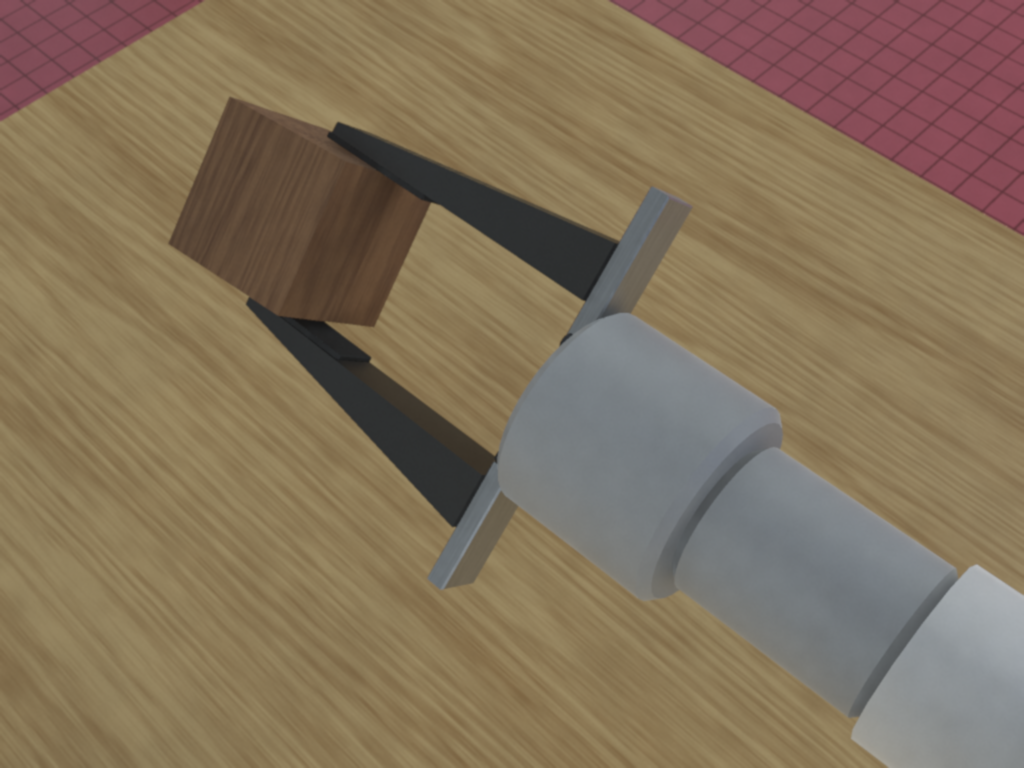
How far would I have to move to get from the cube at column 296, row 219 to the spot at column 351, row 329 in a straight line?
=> About 0.125 meters.
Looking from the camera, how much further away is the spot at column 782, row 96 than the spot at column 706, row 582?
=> About 1.417 meters.
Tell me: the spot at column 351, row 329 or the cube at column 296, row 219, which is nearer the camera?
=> The cube at column 296, row 219.
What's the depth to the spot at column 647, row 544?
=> About 0.303 meters.
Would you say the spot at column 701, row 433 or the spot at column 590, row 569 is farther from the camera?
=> The spot at column 590, row 569.
